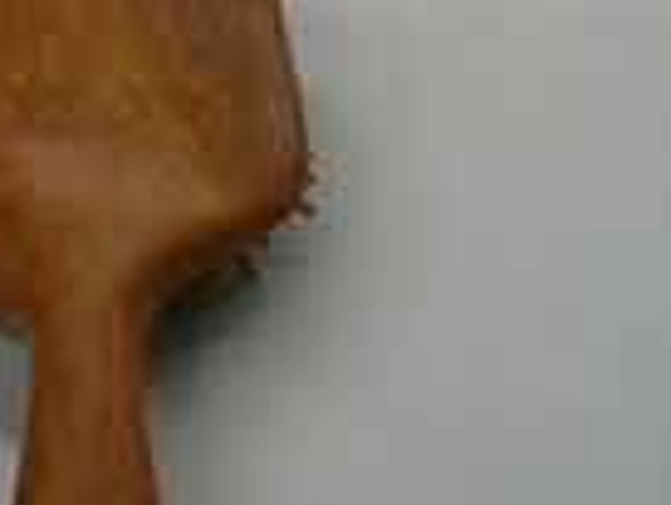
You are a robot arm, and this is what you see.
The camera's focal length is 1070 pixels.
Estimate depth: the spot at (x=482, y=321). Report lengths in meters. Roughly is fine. Estimated at 0.20 m.
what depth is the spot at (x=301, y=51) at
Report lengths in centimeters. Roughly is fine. Roughly 29 cm from the viewpoint.
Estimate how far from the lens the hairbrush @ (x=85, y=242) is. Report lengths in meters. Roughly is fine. Approximately 0.18 m.
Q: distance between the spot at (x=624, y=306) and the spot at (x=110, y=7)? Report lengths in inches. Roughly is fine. ~5 in
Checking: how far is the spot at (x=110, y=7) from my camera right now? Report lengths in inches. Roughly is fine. About 9 in from the camera.
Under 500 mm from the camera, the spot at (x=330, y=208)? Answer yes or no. Yes
